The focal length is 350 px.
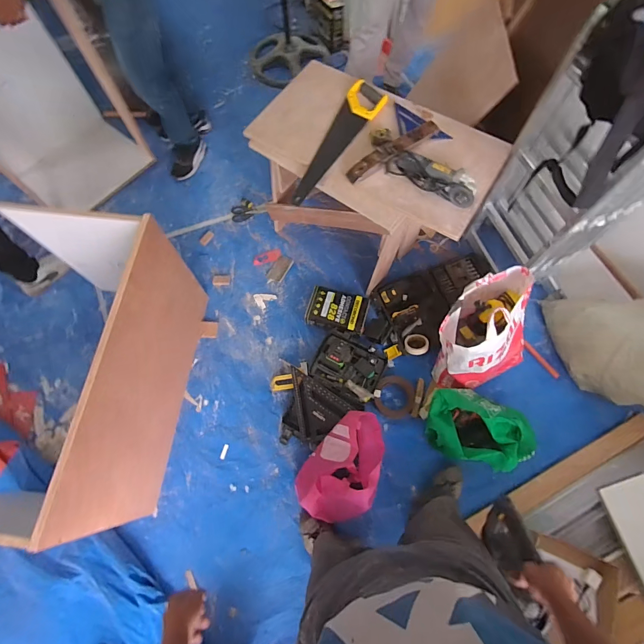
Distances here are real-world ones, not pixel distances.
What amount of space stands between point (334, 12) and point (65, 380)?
7.650 feet

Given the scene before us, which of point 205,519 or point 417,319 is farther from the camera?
point 417,319

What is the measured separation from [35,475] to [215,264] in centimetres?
106.5

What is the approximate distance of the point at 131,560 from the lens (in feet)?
3.81

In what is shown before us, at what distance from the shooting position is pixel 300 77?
126.2 cm

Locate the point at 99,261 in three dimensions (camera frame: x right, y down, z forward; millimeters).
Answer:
(-890, -240, 1411)

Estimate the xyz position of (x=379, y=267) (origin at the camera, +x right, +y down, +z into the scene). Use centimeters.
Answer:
(23.5, -22.4, 143.9)

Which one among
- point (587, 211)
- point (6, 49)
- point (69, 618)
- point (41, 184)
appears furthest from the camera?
point (41, 184)

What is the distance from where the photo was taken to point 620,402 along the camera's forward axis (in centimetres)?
121.9

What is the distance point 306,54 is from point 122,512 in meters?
2.38

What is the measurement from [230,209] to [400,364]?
1110 mm

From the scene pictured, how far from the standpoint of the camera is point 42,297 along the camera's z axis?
5.145 ft

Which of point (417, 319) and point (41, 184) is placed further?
point (41, 184)

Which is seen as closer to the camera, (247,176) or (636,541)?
(636,541)

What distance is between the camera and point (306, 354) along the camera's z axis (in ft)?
4.83

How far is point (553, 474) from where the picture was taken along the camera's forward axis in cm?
124.8

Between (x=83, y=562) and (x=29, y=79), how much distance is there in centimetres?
191.0

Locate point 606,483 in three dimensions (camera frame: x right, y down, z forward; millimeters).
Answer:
(929, 529, 1155)

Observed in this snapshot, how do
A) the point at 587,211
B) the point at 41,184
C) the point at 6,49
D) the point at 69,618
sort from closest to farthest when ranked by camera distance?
the point at 587,211 < the point at 69,618 < the point at 6,49 < the point at 41,184

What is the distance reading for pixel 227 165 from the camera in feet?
5.82

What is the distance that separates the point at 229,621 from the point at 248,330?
3.319 ft

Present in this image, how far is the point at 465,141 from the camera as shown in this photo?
3.901 feet

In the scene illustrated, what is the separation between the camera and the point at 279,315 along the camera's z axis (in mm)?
1549
